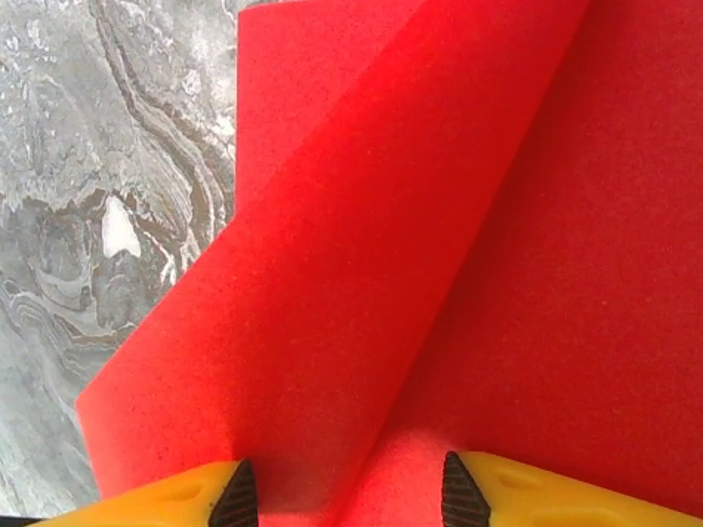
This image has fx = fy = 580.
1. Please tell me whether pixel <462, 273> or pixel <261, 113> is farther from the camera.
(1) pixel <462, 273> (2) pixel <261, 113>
(2)
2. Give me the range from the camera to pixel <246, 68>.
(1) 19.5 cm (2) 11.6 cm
(2)
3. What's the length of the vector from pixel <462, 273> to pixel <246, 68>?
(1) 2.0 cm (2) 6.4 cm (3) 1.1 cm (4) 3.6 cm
(2)
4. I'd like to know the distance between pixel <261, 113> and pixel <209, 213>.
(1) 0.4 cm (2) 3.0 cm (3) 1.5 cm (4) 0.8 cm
(2)
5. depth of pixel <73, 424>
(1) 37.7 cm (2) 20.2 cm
(2)
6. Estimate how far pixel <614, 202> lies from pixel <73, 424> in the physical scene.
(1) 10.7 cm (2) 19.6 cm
(2)
